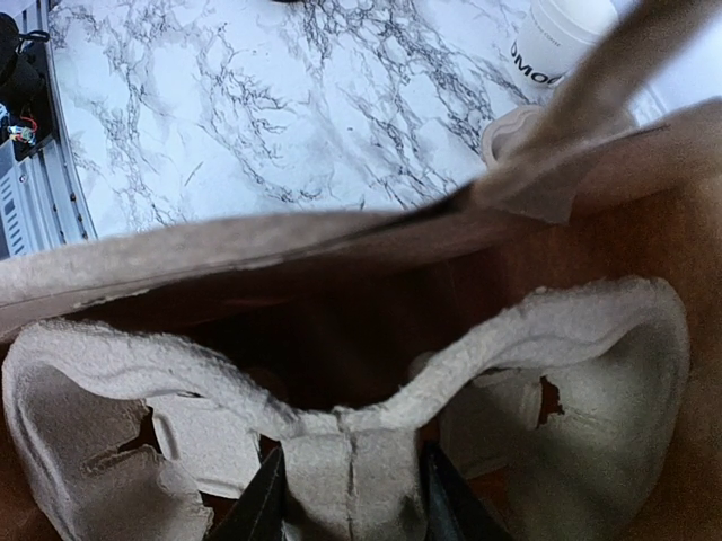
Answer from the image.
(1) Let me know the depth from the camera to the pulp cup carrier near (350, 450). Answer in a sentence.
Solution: It's about 65 millimetres away.
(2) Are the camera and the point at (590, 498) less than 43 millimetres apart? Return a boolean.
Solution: false
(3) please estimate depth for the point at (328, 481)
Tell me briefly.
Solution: Roughly 66 millimetres from the viewpoint.
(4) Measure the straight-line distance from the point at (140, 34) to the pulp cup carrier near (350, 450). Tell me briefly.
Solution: roughly 516 millimetres
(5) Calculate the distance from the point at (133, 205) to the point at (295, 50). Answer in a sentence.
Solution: The distance is about 236 millimetres.
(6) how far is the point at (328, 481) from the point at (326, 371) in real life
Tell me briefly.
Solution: Roughly 253 millimetres in a straight line.
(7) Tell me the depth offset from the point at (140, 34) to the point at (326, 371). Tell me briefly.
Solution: Estimated -59 millimetres.
